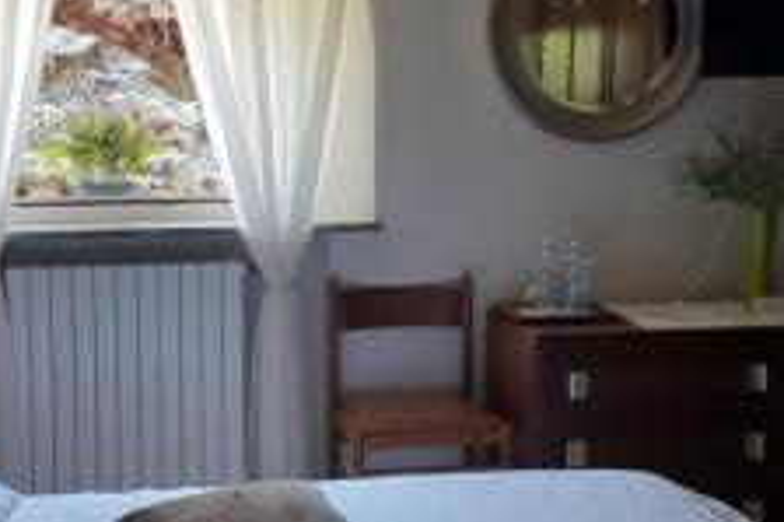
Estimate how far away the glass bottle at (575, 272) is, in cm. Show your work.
Endpoints: (578, 240), (576, 311)
True size: about 19.3 cm
Size in the image = sqrt((578 - 576)^2 + (311 - 240)^2) = 71 px
Focal length: about 1460 px
Depth = focal length * true size / size in the image = 1460 * 19.3 / 71 = 396.9 cm
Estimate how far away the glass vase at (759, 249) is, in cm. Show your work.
Endpoints: (761, 209), (761, 299)
True size: about 24.6 cm
Size in the image = 299 - 209 = 90 px
Depth = focal length * true size / size in the image = 1460 * 24.6 / 90 = 399.1 cm
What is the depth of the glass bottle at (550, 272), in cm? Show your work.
Endpoints: (550, 238), (551, 307)
True size: about 18.9 cm
Size in the image = sqrt((551 - 550)^2 + (307 - 238)^2) = 69 px
Depth = focal length * true size / size in the image = 1460 * 18.9 / 69 = 399.9 cm
